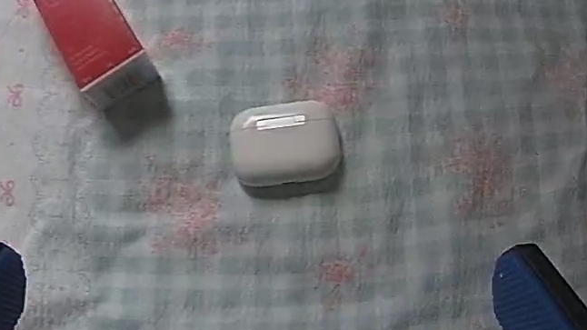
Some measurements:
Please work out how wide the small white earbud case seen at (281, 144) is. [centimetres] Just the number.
5.8
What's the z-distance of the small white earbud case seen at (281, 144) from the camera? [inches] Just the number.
11.6
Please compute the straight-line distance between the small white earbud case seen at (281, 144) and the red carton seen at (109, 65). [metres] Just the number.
0.101
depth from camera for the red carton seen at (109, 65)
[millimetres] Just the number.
293
